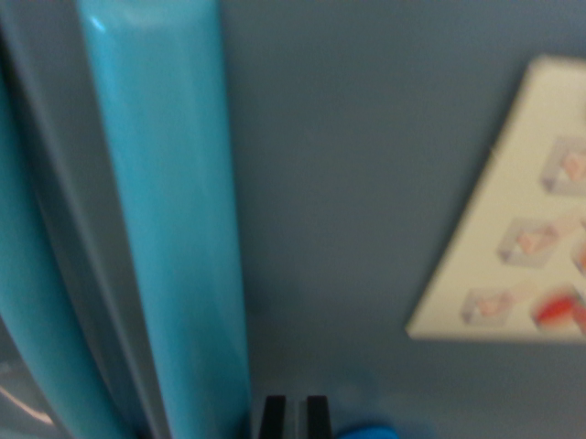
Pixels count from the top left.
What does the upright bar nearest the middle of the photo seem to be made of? It looks like smooth, shiny plastic or painted material.
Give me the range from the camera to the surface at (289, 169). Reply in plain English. In this image, the depth of the surface at (289, 169) is roughly 13.1 centimeters.
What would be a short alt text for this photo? Blurry close-up of turquoise bars and a cream label on a grey surface
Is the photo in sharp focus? No, the photo is blurry, and the pictures on the right are hard to make out.
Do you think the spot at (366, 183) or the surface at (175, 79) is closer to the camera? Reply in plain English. Between the spot at (366, 183) and the surface at (175, 79), the lens is nearest to the surface at (175, 79).
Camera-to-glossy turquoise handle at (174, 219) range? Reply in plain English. The z-distance from the camera to the glossy turquoise handle at (174, 219) is 11.2 centimeters.
